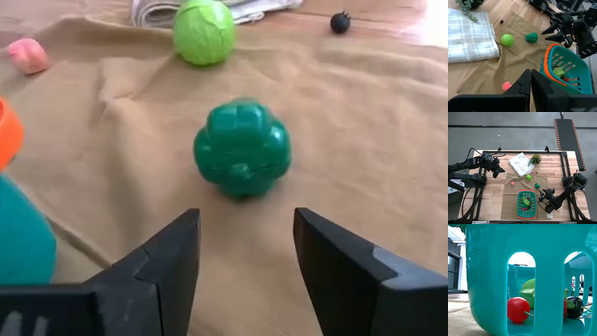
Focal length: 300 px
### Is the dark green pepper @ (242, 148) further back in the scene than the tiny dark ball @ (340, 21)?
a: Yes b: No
b

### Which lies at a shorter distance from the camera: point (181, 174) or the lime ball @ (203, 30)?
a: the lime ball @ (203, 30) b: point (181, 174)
b

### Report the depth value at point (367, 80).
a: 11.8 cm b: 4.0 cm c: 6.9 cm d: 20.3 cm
d

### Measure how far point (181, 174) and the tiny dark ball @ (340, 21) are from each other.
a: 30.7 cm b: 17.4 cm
b

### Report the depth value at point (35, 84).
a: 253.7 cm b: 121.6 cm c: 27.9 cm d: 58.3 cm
c

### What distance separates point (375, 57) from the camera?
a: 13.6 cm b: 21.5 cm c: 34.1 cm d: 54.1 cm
b

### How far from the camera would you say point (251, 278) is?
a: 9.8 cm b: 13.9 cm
b

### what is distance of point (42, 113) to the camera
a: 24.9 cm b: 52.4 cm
a

